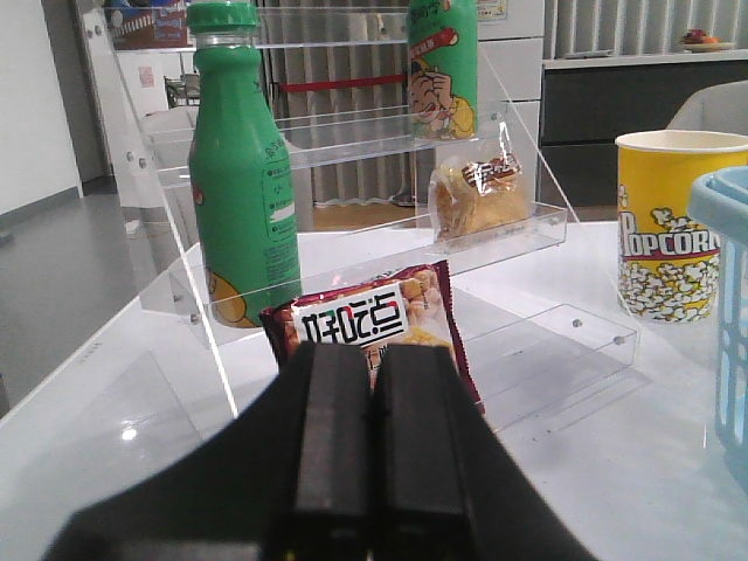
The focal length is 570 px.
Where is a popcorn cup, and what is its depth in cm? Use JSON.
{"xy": [672, 223], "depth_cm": 53.4}
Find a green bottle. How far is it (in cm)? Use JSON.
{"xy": [240, 175], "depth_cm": 35.4}
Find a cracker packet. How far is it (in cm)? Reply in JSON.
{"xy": [374, 321], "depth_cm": 37.4}
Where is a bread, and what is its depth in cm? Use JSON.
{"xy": [478, 193], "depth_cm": 49.1}
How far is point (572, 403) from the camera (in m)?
0.456
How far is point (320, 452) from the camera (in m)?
0.081
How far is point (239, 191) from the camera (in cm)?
35.7
